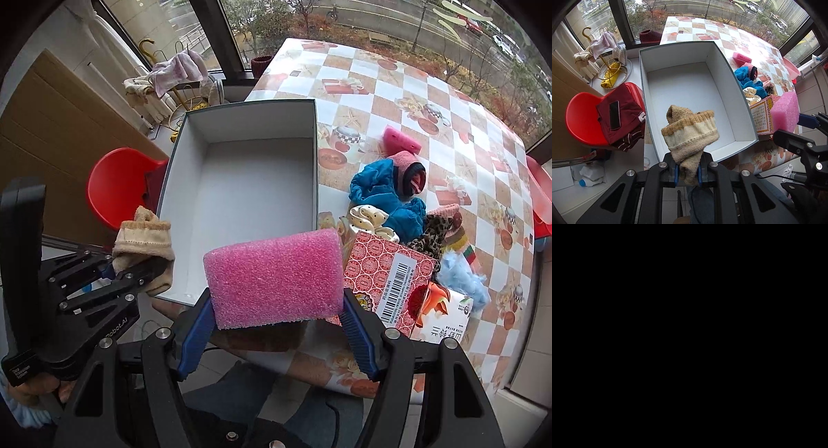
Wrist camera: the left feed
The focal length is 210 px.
which one closer to camera, the box near (241, 179) or the point at (344, 296)?
The point at (344, 296).

which one closer to camera, the point at (135, 104) or the bench near (397, 79)?
The bench near (397, 79).

which one closer to camera, the point at (340, 383) or the point at (329, 165)?
The point at (340, 383).

which one closer to camera, the point at (158, 336) or the point at (233, 175)?
The point at (158, 336).

